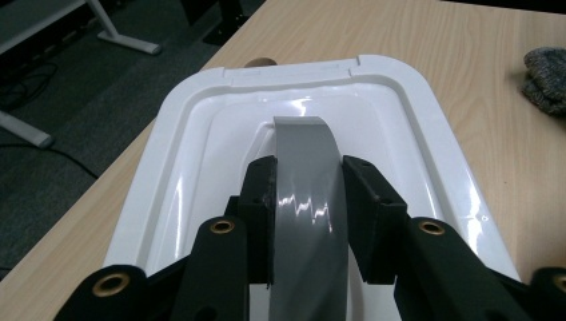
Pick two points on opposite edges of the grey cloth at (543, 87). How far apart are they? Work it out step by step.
True size ≈ 7.1 cm
Edges: (543, 47), (543, 111)
Apparent size = 111 - 47 = 64 px
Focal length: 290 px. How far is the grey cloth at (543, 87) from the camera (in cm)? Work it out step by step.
Depth = focal length · true size / apparent size = 290 · 7.1 / 64 = 32.2 cm
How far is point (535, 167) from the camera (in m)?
0.279
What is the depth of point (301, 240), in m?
0.085
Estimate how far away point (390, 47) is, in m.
0.409
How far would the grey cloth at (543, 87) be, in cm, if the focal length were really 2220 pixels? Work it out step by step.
Depth = focal length · true size / apparent size = 2220 · 7.1 / 64 = 246.3 cm
